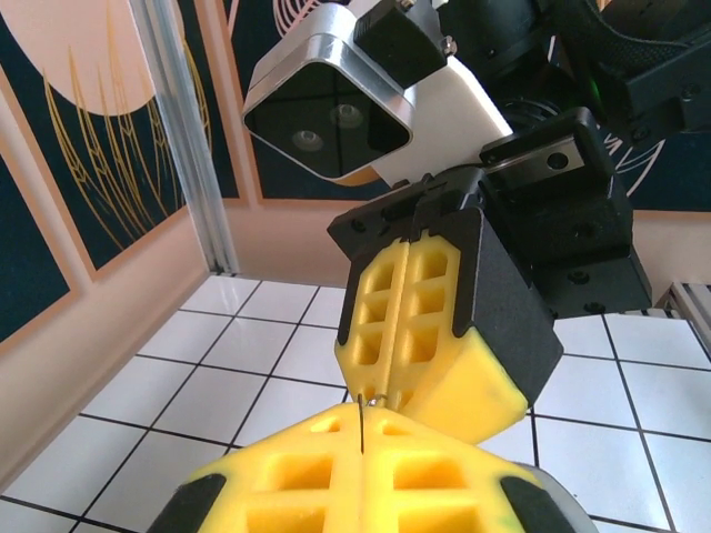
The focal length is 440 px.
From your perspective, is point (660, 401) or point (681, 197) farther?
point (681, 197)

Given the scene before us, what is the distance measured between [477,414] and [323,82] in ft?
0.324

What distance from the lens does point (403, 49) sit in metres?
0.120

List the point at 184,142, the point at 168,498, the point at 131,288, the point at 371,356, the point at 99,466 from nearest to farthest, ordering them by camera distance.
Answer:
the point at 371,356, the point at 168,498, the point at 99,466, the point at 131,288, the point at 184,142

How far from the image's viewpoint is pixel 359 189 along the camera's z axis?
680mm

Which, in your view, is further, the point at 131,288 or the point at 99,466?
the point at 131,288

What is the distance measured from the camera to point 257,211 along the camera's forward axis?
74.8cm

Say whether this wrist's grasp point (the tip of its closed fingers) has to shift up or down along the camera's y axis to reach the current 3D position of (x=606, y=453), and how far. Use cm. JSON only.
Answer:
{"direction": "down", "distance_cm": 14.1}

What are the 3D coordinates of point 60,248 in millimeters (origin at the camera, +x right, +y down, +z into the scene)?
(-341, -24, 507)

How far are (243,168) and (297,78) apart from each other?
62.1 cm

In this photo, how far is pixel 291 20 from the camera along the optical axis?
1.886 ft

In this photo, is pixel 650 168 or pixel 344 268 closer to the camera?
pixel 650 168

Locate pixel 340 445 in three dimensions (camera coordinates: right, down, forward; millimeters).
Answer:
(-2, 30, 73)

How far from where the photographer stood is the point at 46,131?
48.0 cm

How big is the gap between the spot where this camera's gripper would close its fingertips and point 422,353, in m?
0.036

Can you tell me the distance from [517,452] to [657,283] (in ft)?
1.275

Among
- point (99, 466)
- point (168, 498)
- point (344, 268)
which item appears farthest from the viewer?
point (344, 268)

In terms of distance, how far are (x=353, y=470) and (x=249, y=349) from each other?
536 mm

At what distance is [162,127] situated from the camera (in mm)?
660

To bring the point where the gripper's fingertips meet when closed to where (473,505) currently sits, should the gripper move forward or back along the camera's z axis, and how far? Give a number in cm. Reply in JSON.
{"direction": "back", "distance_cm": 3.5}

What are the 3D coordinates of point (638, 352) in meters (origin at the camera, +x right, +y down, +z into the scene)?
(0.340, 0.100, 0.519)

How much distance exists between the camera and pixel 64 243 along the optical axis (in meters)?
0.513

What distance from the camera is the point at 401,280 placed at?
5.28 inches

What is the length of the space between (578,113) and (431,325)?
78 mm

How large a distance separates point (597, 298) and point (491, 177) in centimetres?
5.5

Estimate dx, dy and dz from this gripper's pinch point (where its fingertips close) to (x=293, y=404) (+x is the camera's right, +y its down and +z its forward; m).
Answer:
(-0.068, 0.119, 0.401)

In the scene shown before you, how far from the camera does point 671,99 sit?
166mm
